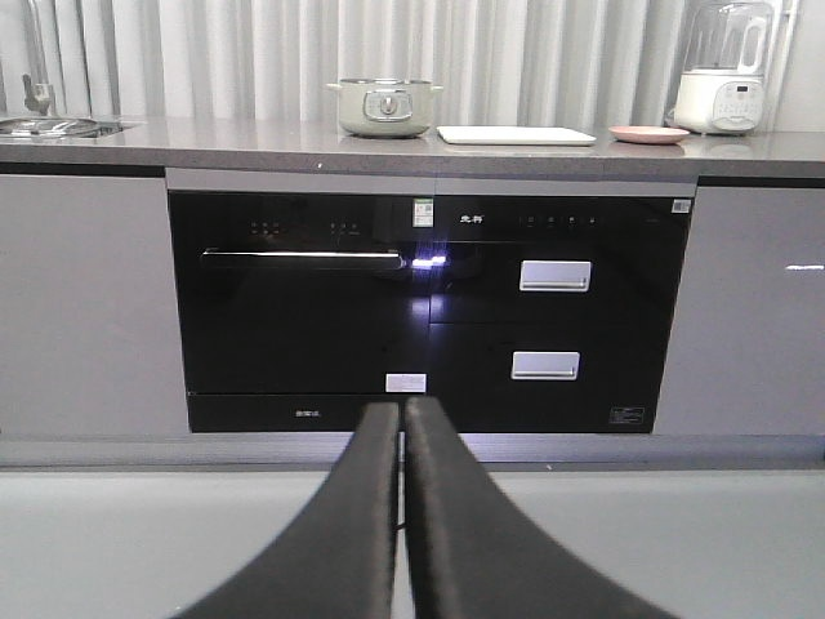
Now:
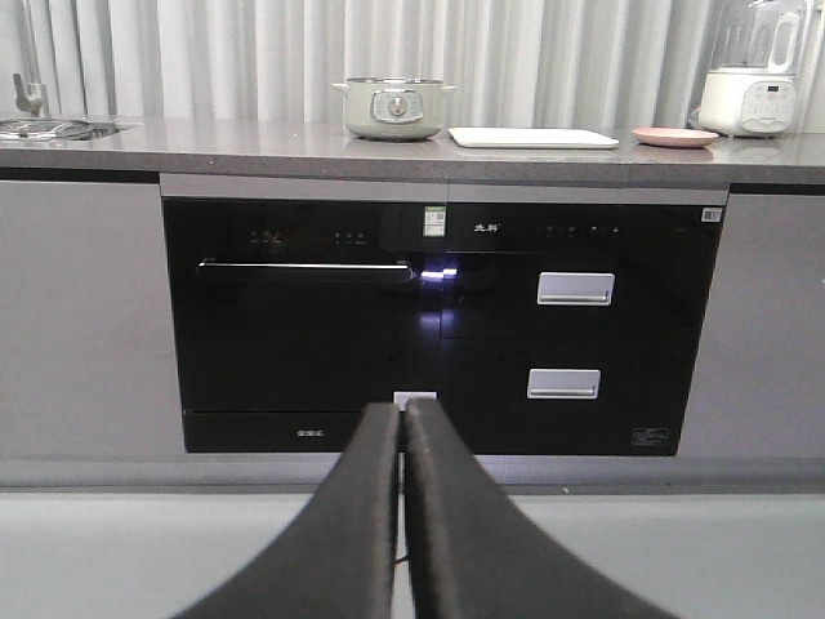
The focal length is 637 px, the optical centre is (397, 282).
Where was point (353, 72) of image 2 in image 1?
[346, 73]
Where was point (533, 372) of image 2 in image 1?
[516, 354]
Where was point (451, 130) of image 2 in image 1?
[439, 129]
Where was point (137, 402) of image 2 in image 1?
[143, 385]
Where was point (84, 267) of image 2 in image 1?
[94, 256]
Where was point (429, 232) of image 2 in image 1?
[419, 223]
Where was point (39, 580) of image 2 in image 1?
[52, 551]
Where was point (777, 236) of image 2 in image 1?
[743, 226]
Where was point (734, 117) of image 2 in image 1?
[706, 116]
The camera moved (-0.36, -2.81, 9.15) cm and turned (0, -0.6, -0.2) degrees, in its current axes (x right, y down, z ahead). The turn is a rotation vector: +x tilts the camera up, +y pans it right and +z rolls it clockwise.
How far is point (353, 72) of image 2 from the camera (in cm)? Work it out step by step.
Match in image 1: (346, 73)
Lens distortion: small
With the camera's turn undone = (346, 73) rotated by (0, 0.6, 0.2) degrees = (353, 73)
Parallax in y = 73 - 72 = 1 px, too small to triangulate
Depth ≈ 184.9 cm
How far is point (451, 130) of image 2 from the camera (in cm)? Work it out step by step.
Match in image 1: (439, 129)
Lens distortion: small
With the camera's turn undone = (439, 129) rotated by (0, 0.6, 0.2) degrees = (446, 129)
Parallax in x = 446 - 451 = -5 px, too small to triangulate
Depth ≈ 164.7 cm
